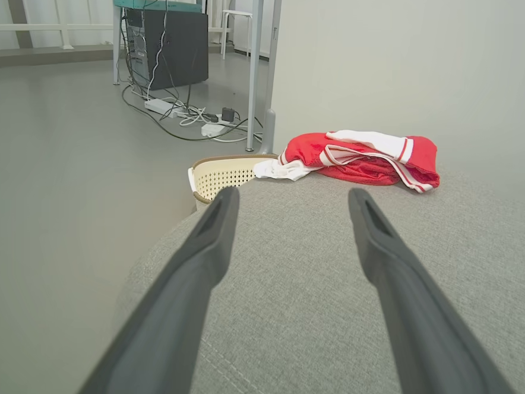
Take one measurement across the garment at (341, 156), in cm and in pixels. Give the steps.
Actual size ≈ 21.2 cm
Opposite edges: (282, 151), (435, 165)
Size in the image = √((435 − 282)² + (165 − 151)²) = 154 px
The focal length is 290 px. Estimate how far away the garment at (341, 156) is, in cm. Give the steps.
Depth = focal length × actual size ÷ size in the image = 290 × 21.2 ÷ 154 = 39.9 cm
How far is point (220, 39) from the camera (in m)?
2.964
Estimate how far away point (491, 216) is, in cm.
36.0
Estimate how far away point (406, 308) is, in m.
0.064
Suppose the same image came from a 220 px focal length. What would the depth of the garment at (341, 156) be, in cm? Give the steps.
Depth = focal length × actual size ÷ size in the image = 220 × 21.2 ÷ 154 = 30.3 cm
